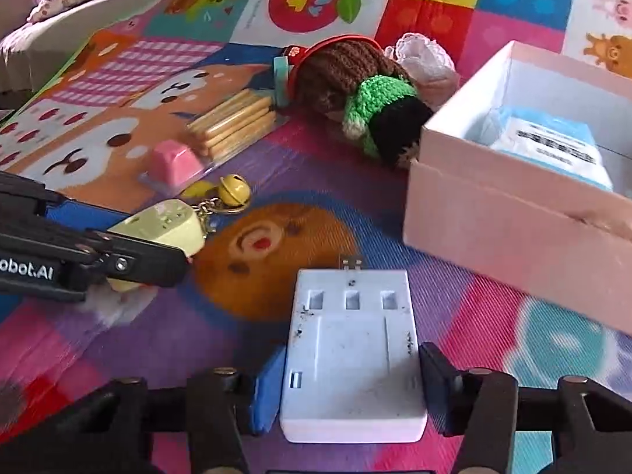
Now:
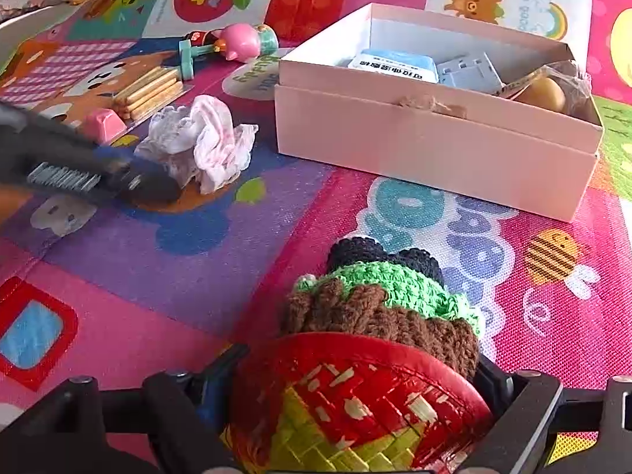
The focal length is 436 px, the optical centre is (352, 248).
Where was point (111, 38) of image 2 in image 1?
[194, 39]
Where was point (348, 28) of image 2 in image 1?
[490, 75]
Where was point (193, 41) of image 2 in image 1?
[291, 58]
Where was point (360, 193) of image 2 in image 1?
[507, 322]
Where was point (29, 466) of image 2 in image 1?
on the gripper
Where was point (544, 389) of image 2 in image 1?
on the gripper
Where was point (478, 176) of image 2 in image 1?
out of view
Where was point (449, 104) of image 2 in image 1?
out of view
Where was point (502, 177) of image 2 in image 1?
out of view
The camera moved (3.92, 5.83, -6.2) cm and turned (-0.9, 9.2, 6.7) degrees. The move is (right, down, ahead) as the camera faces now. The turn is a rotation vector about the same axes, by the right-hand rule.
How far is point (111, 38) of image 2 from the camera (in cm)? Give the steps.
In image 1: (194, 39)
Lens distortion: too large to triangulate
Depth ≈ 54.7 cm
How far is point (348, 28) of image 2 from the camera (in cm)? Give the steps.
In image 1: (490, 75)
Lens distortion: too large to triangulate
Depth ≈ 33.6 cm
